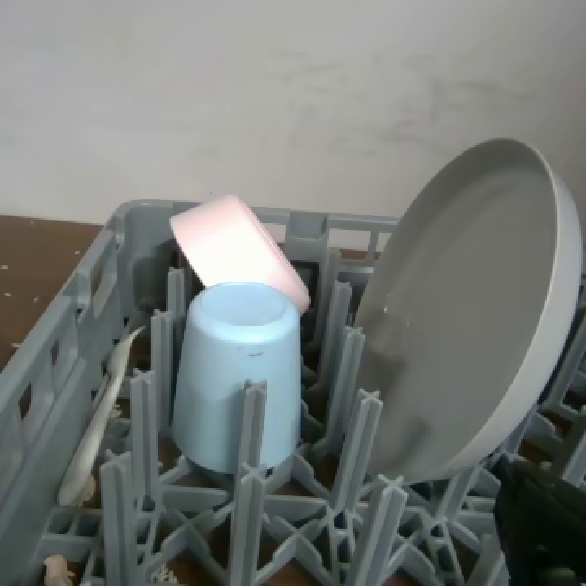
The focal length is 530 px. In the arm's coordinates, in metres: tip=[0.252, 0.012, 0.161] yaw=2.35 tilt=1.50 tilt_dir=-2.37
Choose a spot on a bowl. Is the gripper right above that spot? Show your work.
Bowl: at (238, 244)
Going straight down, the gripper lands: below the picture
Error right in the picture ~ 0.005 m
Error up in the picture ~ 0.241 m
Picture right, in the arm's axes = (cos(yaw), sin(yaw)) = (cos(2.35), sin(2.35)) = (-0.703, 0.711)
Picture up, in the arm's axes = (-sin(yaw), cos(yaw)) = (-0.711, -0.703)
Move = error right * picture right + error up * picture up = 0.005 * (-0.703, 0.711) + 0.241 * (-0.711, -0.703) = (-0.175, -0.166) m
New position = tip + move = (0.252, 0.012) + (-0.175, -0.166) = (0.077, -0.154) m
Distance to move = sqrt((-0.175)**2 + (-0.166)**2) = 0.241 m
Lined up (within 0.02 m)? 0.241 >= 0.02, so no
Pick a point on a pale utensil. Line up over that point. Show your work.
Pale utensil: at (100, 414)
Going straight down, the gripper lands: below the picture
Error right in the picture ~ -0.072 m
Error up in the picture ~ 0.174 m
Picture right, in the arm's axes = (cos(yaw), sin(yaw)) = (cos(2.35), sin(2.35)) = (-0.703, 0.711)
Picture up, in the arm's axes = (-sin(yaw), cos(yaw)) = (-0.711, -0.703)
Move = error right * picture right + error up * picture up = -0.072 * (-0.703, 0.711) + 0.174 * (-0.711, -0.703) = (-0.073, -0.174) m
New position = tip + move = (0.252, 0.012) + (-0.073, -0.174) = (0.179, -0.162) m
Distance to move = sqrt((-0.073)**2 + (-0.174)**2) = 0.189 m
Lined up before the move (within 0.02 m)? 0.189 >= 0.02, so no
